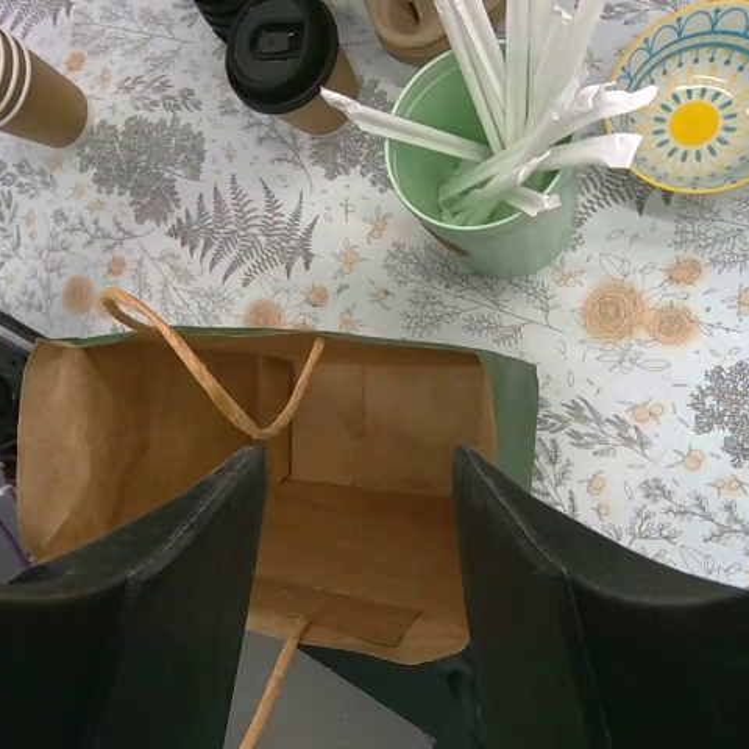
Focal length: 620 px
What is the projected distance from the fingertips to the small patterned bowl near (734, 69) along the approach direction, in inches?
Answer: 13.6 inches.
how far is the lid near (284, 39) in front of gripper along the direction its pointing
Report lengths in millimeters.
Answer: 378 millimeters.
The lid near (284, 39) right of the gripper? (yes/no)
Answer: No.
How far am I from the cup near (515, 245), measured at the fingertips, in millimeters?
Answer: 264 millimeters.
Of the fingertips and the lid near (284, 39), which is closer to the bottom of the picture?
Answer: The fingertips.
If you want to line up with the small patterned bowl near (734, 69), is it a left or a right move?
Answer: Right.
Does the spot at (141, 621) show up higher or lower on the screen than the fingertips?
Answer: Lower.
